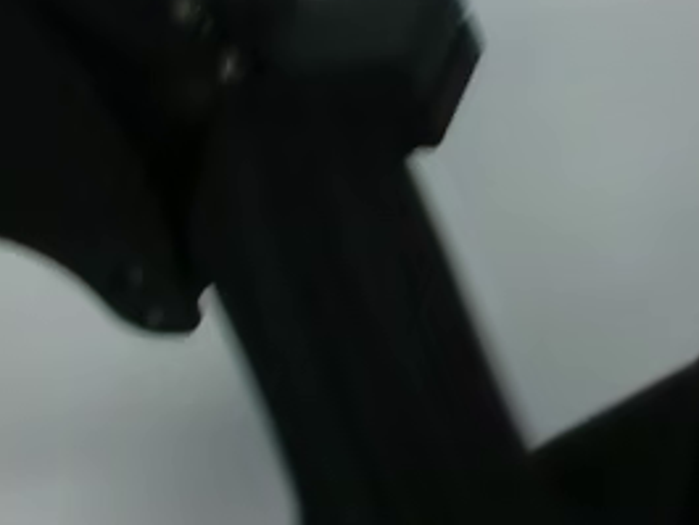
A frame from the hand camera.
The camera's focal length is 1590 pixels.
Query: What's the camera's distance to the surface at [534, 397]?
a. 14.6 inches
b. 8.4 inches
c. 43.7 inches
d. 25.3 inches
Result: a
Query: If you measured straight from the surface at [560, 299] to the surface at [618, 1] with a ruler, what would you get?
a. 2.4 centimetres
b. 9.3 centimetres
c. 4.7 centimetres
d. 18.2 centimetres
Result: b
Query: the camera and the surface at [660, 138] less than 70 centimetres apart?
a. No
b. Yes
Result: b
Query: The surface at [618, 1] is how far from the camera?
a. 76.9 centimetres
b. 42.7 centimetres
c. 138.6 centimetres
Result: b
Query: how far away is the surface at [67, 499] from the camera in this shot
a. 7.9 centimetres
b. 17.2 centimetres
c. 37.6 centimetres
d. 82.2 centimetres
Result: c
